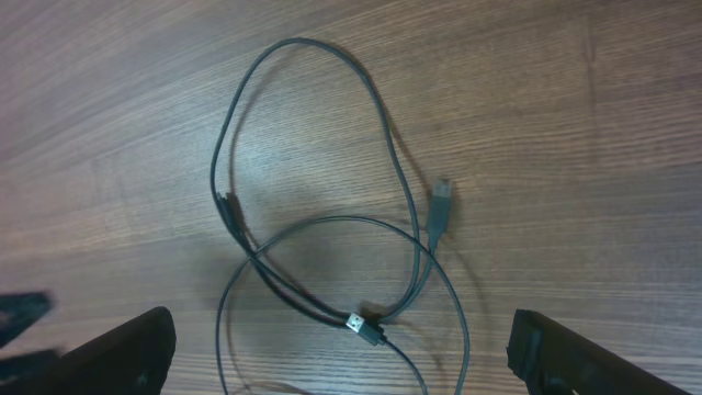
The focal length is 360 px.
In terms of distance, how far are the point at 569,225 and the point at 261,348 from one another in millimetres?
282

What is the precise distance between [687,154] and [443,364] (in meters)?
0.212

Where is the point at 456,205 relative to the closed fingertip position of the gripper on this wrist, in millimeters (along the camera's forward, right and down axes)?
(166, 81, -28)

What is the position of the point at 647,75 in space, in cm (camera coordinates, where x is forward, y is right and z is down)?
(21.3, 18.2, -7.3)

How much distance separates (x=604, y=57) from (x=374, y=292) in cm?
22.7

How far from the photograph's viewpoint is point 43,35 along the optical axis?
1.371 feet

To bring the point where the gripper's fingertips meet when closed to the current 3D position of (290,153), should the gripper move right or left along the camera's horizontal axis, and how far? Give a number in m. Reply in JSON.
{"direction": "left", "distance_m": 0.049}

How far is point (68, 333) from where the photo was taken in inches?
17.74

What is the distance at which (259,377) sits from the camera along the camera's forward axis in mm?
343

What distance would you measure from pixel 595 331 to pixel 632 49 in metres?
0.181

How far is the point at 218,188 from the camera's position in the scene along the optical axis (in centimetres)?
34.1

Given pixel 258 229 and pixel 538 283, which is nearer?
pixel 538 283

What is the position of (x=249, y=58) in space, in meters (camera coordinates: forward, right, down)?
(0.315, -0.087, -0.123)

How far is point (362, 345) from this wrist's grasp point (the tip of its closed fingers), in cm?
22.4

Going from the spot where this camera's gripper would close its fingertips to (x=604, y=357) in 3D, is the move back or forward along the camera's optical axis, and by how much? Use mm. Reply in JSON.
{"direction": "back", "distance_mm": 28}

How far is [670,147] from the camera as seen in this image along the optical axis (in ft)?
0.696

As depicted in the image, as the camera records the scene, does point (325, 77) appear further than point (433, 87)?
Yes

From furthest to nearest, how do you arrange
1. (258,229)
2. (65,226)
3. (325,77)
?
(65,226), (258,229), (325,77)

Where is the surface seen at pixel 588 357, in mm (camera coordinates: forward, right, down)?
(68, 46, 31)

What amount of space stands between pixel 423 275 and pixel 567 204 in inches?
4.32

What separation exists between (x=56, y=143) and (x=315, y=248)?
1.191ft

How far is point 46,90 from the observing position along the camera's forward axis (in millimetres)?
424

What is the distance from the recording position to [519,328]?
9.2 centimetres

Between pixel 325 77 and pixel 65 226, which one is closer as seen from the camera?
pixel 325 77

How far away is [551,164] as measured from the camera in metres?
0.236

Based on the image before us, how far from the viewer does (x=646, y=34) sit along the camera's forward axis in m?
0.211

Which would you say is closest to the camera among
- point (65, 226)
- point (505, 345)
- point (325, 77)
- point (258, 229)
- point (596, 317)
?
point (596, 317)
